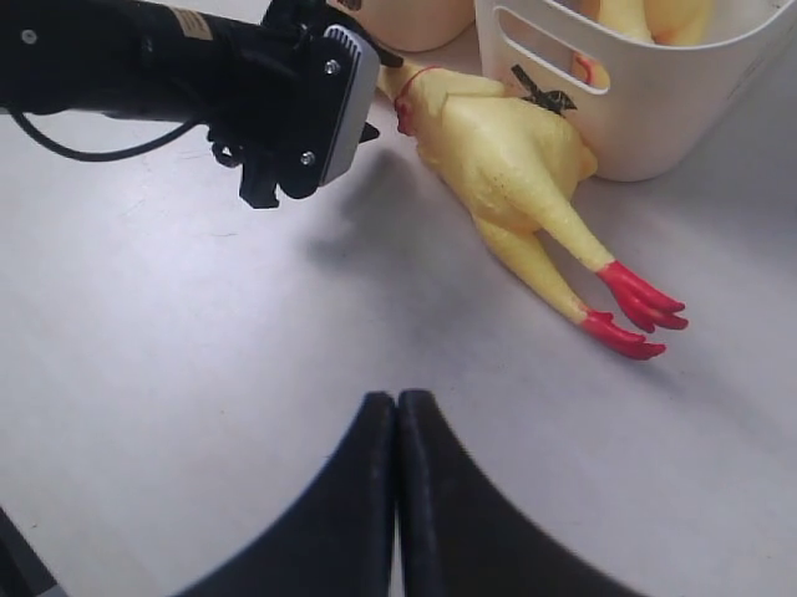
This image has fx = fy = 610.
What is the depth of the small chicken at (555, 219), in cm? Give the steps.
True size ≈ 21.7 cm
Opposite edges: (439, 67), (659, 354)
Size in pixels = √((659 - 439)² + (354 - 67)²) = 362 px
Depth = focal length × true size / size in pixels = 610 × 21.7 / 362 = 36.6 cm
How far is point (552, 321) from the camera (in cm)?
39.4
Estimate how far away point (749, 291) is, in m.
0.382
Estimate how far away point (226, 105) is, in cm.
30.6
